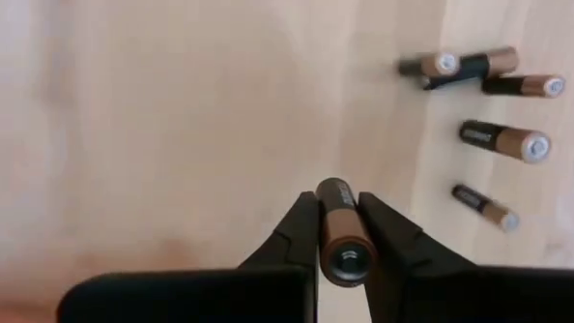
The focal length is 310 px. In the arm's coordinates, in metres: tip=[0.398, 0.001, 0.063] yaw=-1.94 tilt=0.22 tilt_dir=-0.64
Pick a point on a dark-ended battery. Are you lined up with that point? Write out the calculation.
Dark-ended battery: pixel (347, 246)
Where the gripper would land: (322, 169)
Offset right in the image: about -0.004 m
Offset up in the image: about 0.002 m
Image right, in the arm's axes = (cos(yaw), sin(yaw)) = (cos(-1.94), sin(-1.94)) = (-0.361, -0.933)
Image up, in the arm's axes = (-sin(yaw), cos(yaw)) = (0.933, -0.361)
Move = offset right * image right + offset up * image up = -0.004 * (-0.361, -0.933) + 0.002 * (0.933, -0.361) = (0.003, 0.003) m
Target = tip + move = (0.398, 0.001) + (0.003, 0.003) = (0.401, 0.004) m
Length of the move = sqrt(0.003^2 + 0.003^2) = 0.004 m
Lined up (within 0.02 m)? 0.004 < 0.02, so yes
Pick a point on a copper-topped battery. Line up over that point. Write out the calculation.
Copper-topped battery: pixel (544, 86)
Where the gripper would land: (322, 169)
Offset right in the image: about 0.089 m
Offset up in the image: about 0.043 m
Image right, in the arm's axes = (cos(yaw), sin(yaw)) = (cos(-1.94), sin(-1.94)) = (-0.361, -0.933)
Image up, in the arm's axes = (-sin(yaw), cos(yaw)) = (0.933, -0.361)
Move = offset right * image right + offset up * image up = 0.089 * (-0.361, -0.933) + 0.043 * (0.933, -0.361) = (0.008, -0.099) m
Target = tip + move = (0.398, 0.001) + (0.008, -0.099) = (0.406, -0.098) m
Length of the move = sqrt(0.008^2 + (-0.099)^2) = 0.099 m
Lined up before moving (within 0.02 m)? 0.099 >= 0.02, so no
